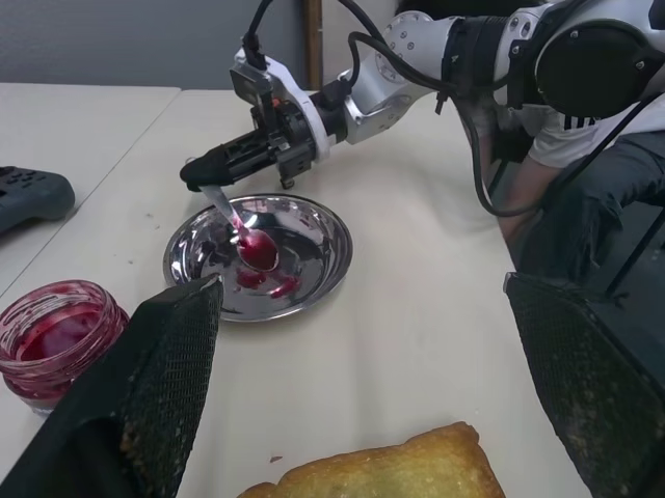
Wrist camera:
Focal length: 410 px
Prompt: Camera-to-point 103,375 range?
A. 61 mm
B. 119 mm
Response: A.

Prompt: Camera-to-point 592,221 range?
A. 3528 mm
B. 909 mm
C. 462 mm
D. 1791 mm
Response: B.

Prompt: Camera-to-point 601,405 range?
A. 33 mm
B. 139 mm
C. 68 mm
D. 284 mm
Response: C.

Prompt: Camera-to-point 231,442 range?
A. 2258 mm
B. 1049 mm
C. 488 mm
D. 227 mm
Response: D.

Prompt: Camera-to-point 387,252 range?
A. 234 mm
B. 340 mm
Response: B.

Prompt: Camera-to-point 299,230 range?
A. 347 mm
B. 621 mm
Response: A.

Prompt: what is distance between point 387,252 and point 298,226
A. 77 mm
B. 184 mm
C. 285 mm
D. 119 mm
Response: A.

